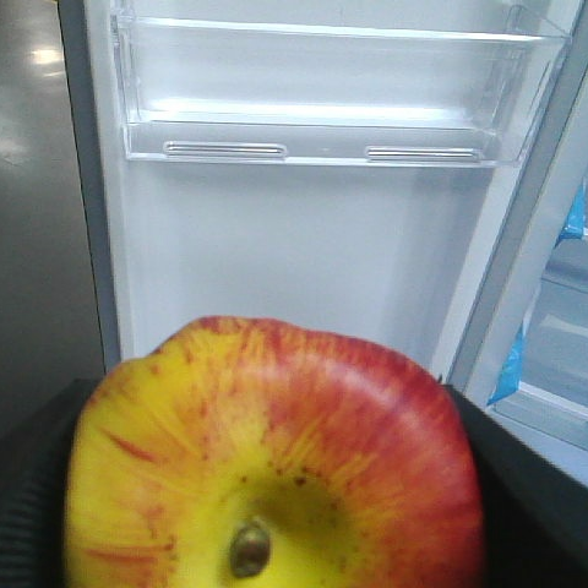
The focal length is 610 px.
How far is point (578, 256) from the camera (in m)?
0.994
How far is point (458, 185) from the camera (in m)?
0.505
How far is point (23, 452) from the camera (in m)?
0.085
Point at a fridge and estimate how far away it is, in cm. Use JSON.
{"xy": [420, 178], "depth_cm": 50.8}
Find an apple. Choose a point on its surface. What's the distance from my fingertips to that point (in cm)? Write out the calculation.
Where the fingertips would meet: pixel (263, 432), depth ≈ 12.0 cm
Apple: pixel (260, 453), depth ≈ 8.4 cm
Forward = object depth - fingertip depth = 8.4 - 12.0 = -3.6 cm
Right of the fingertips ≈ 0.0 cm
Down from the fingertips ≈ -0.6 cm
Total distance = √(forward² + right² + down²) = √((-3.6)² + 0.0² + (-0.6)²) = 3.6 cm
